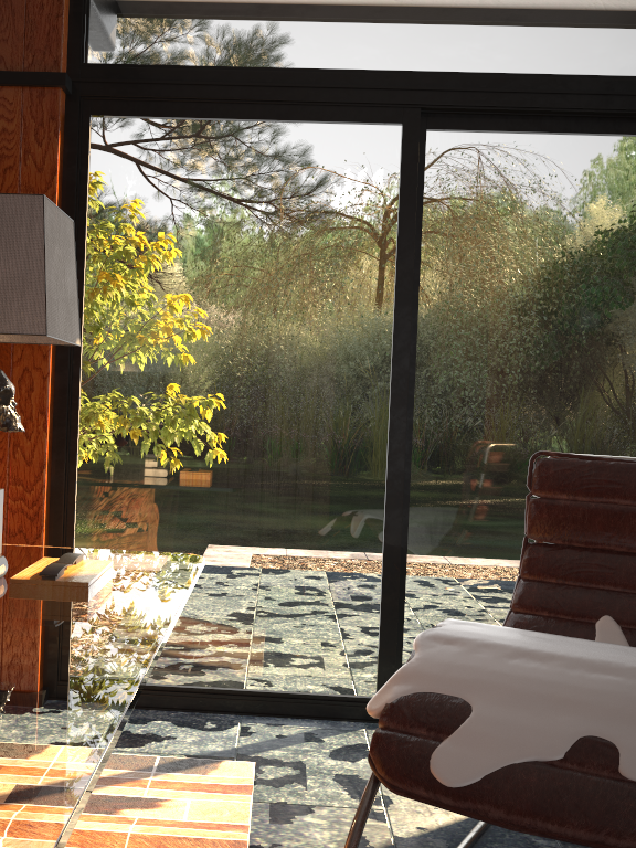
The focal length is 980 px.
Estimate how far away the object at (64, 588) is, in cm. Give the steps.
Edges: (10, 578), (109, 581)
Real size ≈ 17.7 cm
Size in pixels = √((109 − 10)² + (581 − 578)²) = 99 px
Depth = focal length × real size / size in pixels = 980 × 17.7 / 99 = 175.2 cm
